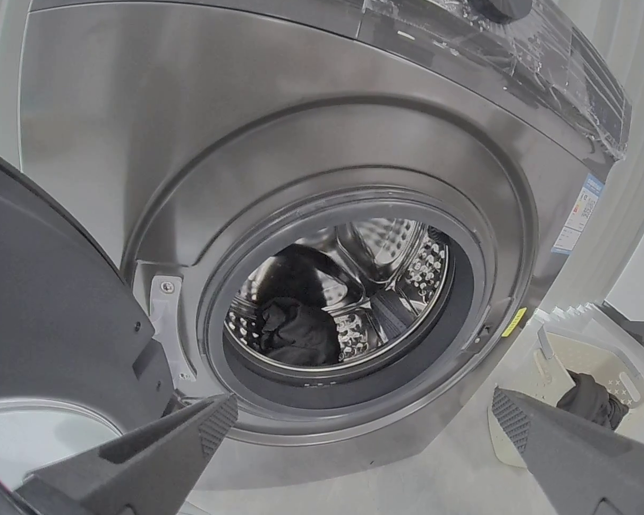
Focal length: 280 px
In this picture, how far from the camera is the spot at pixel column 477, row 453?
About 23.0 in
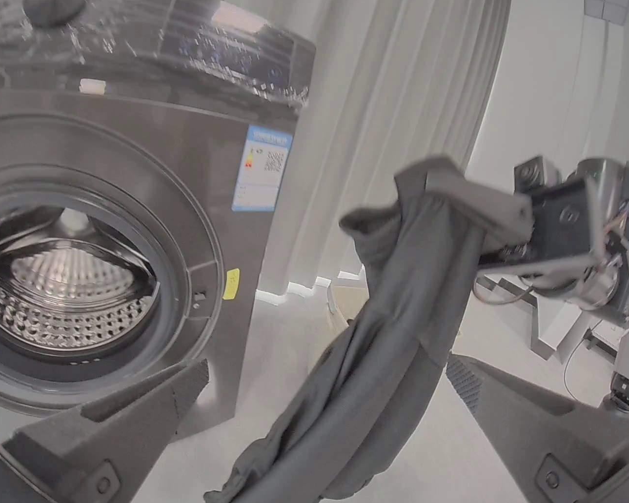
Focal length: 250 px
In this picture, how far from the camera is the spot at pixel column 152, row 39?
About 6.2 in
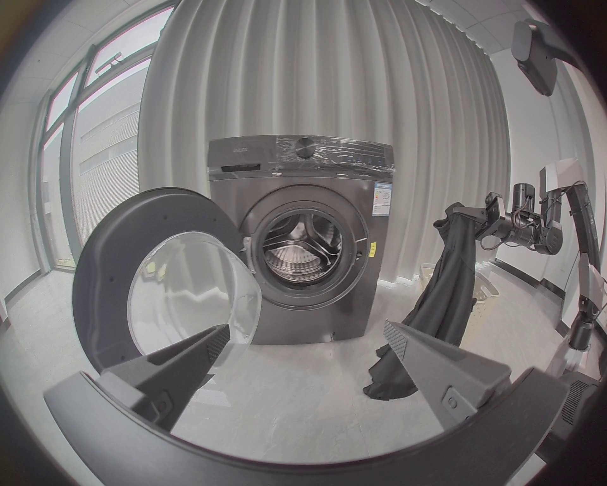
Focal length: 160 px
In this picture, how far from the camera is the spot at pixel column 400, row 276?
About 46.6 in
